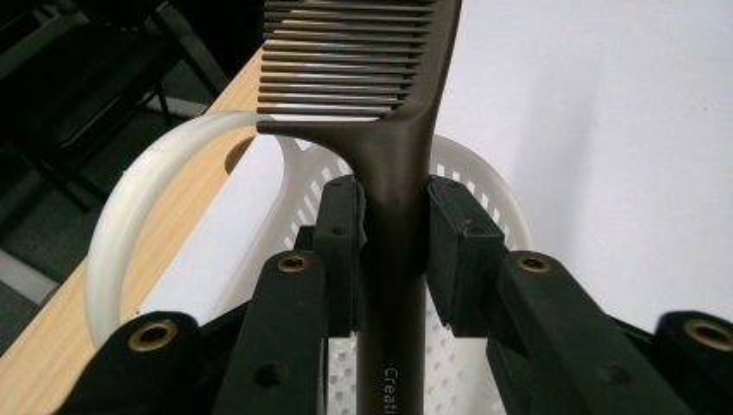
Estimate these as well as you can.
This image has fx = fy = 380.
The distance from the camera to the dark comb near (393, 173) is 3.8 in.
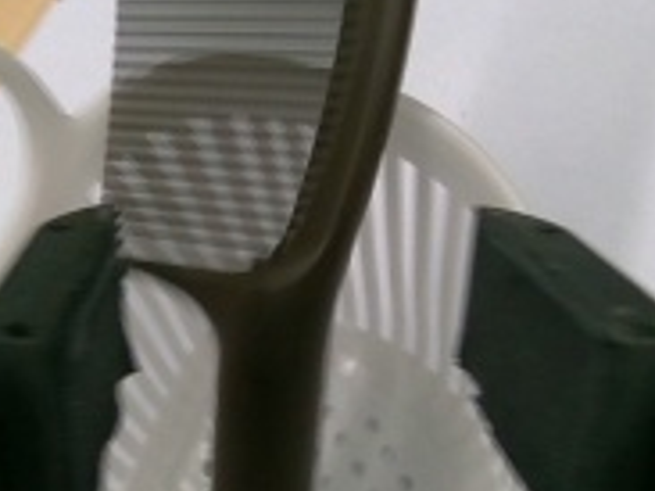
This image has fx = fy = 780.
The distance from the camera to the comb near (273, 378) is 3.9 in.
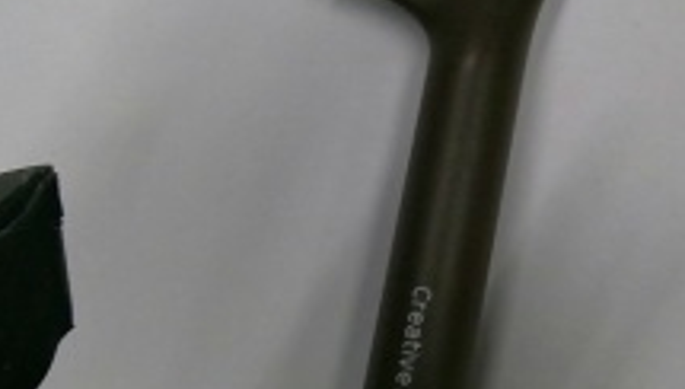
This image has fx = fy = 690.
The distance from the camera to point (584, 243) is 5.4 in.
